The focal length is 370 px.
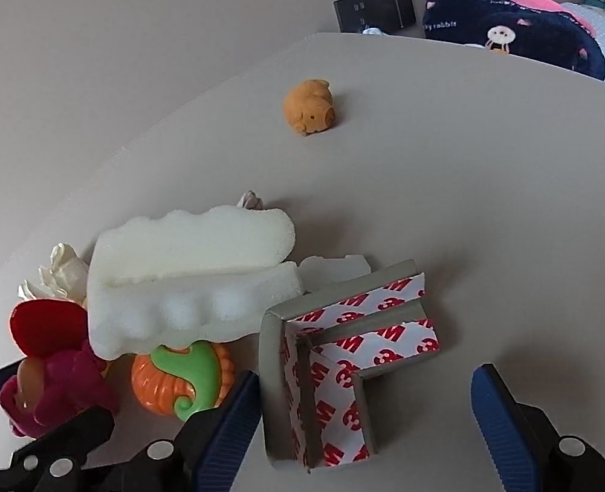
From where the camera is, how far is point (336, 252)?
17.8 cm

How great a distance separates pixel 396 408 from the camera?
12.0 cm

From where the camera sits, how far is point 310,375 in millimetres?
123

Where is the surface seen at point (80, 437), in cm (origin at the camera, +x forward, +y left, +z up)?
(11.6, 9.4, -7.2)

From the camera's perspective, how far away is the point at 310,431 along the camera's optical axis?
10.8 centimetres

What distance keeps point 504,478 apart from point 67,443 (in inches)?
5.90

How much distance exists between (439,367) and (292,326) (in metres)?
0.057

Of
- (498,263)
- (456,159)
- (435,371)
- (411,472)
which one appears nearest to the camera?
(411,472)

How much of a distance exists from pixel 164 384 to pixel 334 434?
71 mm

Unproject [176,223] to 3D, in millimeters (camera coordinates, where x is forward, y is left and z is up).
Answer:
(136, 48, 9)

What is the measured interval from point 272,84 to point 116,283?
0.990 ft

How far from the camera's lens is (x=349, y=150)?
23.5 centimetres

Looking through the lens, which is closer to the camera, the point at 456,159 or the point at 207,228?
the point at 207,228

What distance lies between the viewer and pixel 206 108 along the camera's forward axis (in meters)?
0.379

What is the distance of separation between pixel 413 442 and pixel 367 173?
15.1 centimetres

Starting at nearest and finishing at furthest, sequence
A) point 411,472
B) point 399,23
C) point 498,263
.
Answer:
1. point 411,472
2. point 498,263
3. point 399,23

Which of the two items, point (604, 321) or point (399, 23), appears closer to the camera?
point (604, 321)

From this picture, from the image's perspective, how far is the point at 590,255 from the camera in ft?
0.428

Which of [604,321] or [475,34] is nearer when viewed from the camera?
[604,321]

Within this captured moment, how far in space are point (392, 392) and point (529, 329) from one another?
5.9 centimetres

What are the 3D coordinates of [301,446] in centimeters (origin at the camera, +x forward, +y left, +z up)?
(10.0, 0.2, -6.0)

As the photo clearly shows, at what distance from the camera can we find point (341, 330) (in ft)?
0.423

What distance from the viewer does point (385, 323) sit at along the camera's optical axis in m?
0.128
